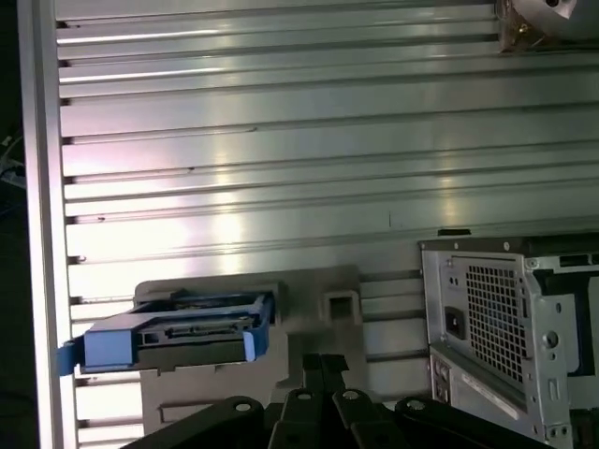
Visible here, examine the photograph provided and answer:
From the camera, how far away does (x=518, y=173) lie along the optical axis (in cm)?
38.0

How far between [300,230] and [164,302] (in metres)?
0.143

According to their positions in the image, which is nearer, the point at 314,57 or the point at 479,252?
the point at 479,252

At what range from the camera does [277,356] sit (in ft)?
1.169

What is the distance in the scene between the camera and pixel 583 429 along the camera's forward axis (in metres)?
0.209

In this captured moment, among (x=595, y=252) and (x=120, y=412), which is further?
(x=120, y=412)

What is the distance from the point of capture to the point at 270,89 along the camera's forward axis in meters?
0.378

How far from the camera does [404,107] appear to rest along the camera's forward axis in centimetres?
38.0

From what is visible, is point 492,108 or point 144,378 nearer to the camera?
point 144,378

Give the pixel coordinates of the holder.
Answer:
(318, 309)

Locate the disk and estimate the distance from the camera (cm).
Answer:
(177, 331), 21.3 cm

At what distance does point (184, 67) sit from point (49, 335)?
0.983ft

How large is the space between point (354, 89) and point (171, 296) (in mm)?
271

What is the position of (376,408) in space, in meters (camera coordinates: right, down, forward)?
(0.023, 0.052, 0.107)

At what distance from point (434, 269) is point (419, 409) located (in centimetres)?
26.9

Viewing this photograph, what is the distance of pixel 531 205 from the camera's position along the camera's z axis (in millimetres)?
379

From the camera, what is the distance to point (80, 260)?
0.369 meters

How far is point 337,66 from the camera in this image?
1.249 feet

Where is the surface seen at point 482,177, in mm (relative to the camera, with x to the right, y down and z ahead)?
(190, -53, 379)
